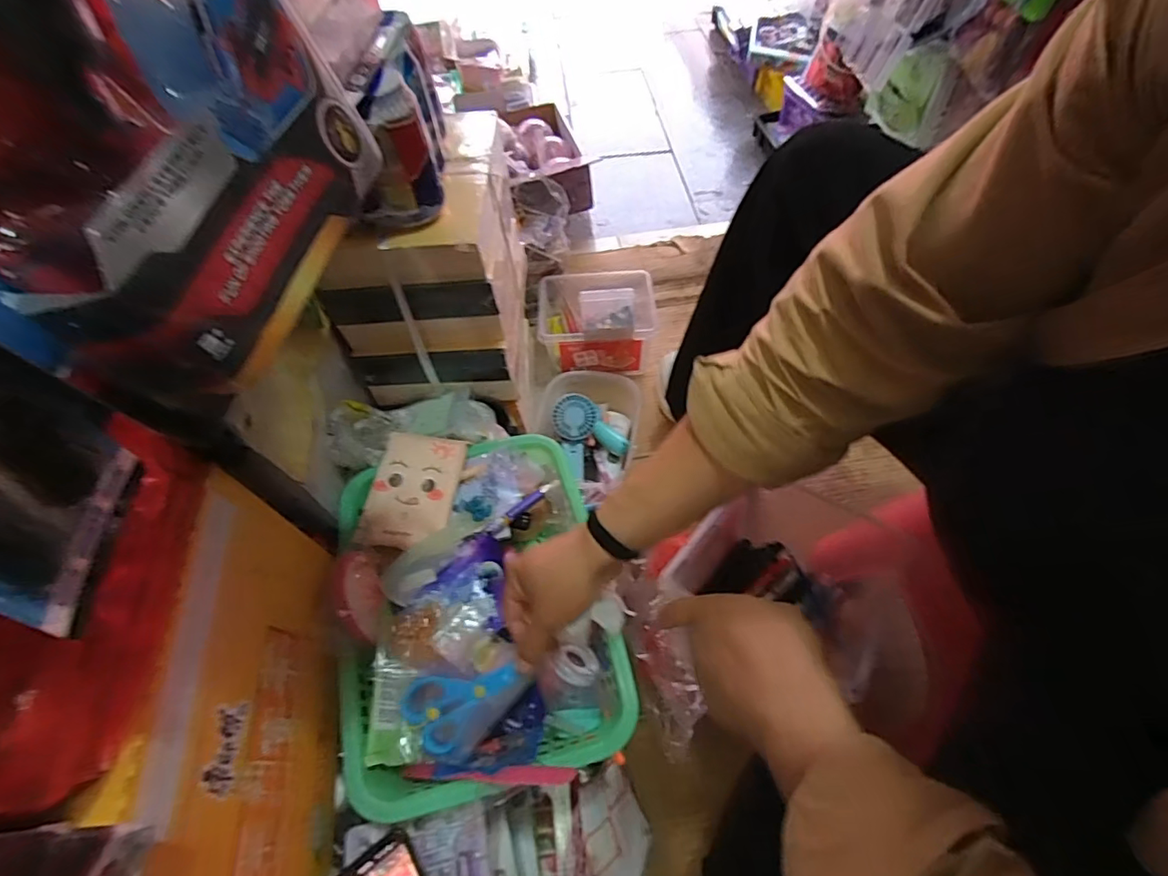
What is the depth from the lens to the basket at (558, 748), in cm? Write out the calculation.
Edge pixels: (481, 442), (478, 799)
Real size parallel to the image plane ~ 33.2 cm
Apparent size = sqrt((481 - 478)**2 + (799 - 442)**2) = 357 px
Focal length ~ 520 px
Distance = focal length * real size / apparent size = 520 * 33.2 / 357 = 48.4 cm
